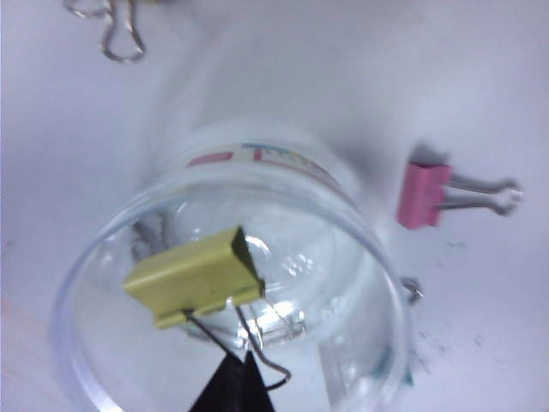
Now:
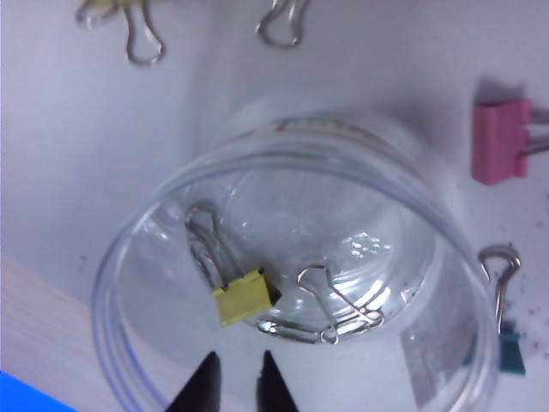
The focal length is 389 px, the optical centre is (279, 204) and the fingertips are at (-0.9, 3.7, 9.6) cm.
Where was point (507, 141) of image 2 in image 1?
[430, 196]
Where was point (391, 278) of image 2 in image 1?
[317, 296]
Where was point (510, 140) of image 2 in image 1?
[432, 196]
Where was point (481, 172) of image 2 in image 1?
[404, 218]
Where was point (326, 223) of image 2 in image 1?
[271, 244]
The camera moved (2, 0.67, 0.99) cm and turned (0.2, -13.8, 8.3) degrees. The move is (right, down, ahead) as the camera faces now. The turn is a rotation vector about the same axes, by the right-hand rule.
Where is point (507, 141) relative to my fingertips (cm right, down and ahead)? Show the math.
Same point in image 1: (430, 196)
Lens distortion: small
With the camera's turn undone = (430, 196) rotated by (-0.2, 13.8, -8.3) degrees = (548, 164)
Parallax in x = 548 - 507 = 41 px
Pixels from centre = 548 - 279 = 269 px
Depth = (focal length × move right - pixels from centre × move ahead) / parallax = (389 × 2 - 269 × 0.99) / 41 = (778 - 266.31) / 41 = 511.69 / 41 = 12.5 cm
Right of the camera = (x - centre x) × depth / focal length = (507 - 279) × 12.5 / 389 = 7.3 cm
Down from the camera = (y - centre y) × depth / focal length = (141 - 204) × 12.5 / 389 = -2.0 cm
Offset = (right, down, depth) - fingertips = (7.3, -2.0, 12.5) - (-0.9, 3.7, 9.6) = (8.2, -5.7, 2.9) cm
Is that point where the fingertips would close? no
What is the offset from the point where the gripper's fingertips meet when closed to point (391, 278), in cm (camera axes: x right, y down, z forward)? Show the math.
Same point in image 1: (317, 296)
Lens distortion: small
With the camera's turn undone = (317, 296) rotated by (-0.2, 13.8, -8.3) degrees = (430, 289)
Parallax in x = 430 - 391 = 39 px
Pixels from centre = 430 - 279 = 151 px
Depth = (focal length × move right - pixels from centre × move ahead) / parallax = (389 × 2 - 151 × 0.99) / 39 = (778 - 149.49) / 39 = 628.51 / 39 = 16.1 cm
Right of the camera = (x - centre x) × depth / focal length = (391 - 279) × 16.1 / 389 = 4.6 cm
Down from the camera = (y - centre y) × depth / focal length = (278 - 204) × 16.1 / 389 = 3.1 cm
Offset = (right, down, depth) - fingertips = (4.6, 3.1, 16.1) - (-0.9, 3.7, 9.6) = (5.5, -0.6, 6.5) cm
Is that point where the fingertips would close? no
